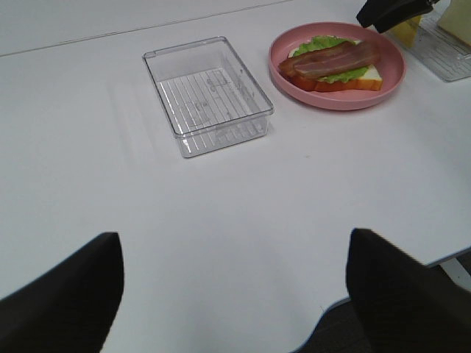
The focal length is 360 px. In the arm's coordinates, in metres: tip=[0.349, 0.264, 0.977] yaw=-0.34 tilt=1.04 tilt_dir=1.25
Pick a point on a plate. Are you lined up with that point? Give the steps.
Plate: pixel (338, 99)
Spot straight below the gripper: below the picture
Offset right in the picture: about 0.147 m
Offset up in the picture: about 0.335 m
Picture right, in the arm's axes = (cos(yaw), sin(yaw)) = (cos(-0.34), sin(-0.34)) = (0.943, -0.333)
Picture up, in the arm's axes = (-sin(yaw), cos(yaw)) = (0.333, 0.943)
Move = offset right * picture right + offset up * picture up = 0.147 * (0.943, -0.333) + 0.335 * (0.333, 0.943) = (0.250, 0.267) m
Target = tip + move = (0.349, 0.264) + (0.250, 0.267) = (0.599, 0.531) m
Distance to move = sqrt(0.250^2 + 0.267^2) = 0.366 m
Lined up (within 0.02 m)? 0.366 >= 0.02, so no
